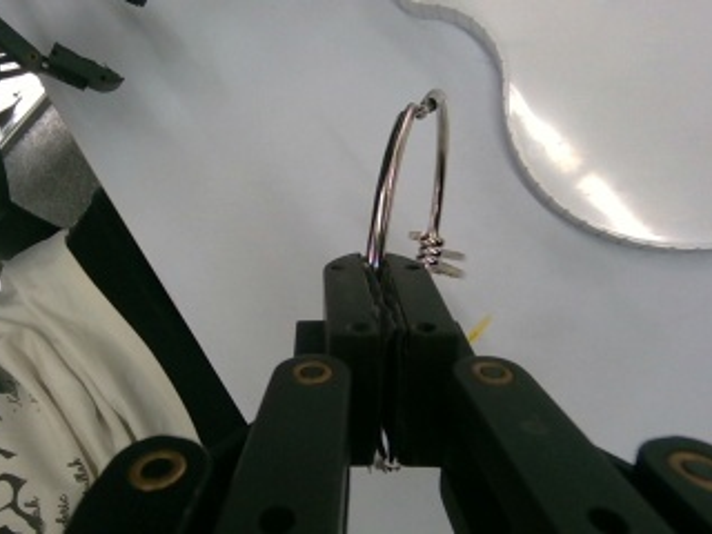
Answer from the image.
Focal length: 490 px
[INFO] point (428, 510) distance from lens: 280 millimetres
[INFO] point (448, 210) distance from viewpoint: 282 millimetres
[INFO] camera proximity point (608, 419) vs point (185, 261): point (608, 419)
[INFO] point (646, 272) camera depth: 252 millimetres
[INFO] sensor-to-point (263, 277) distance: 316 millimetres
[INFO] measured depth of point (205, 348): 328 millimetres
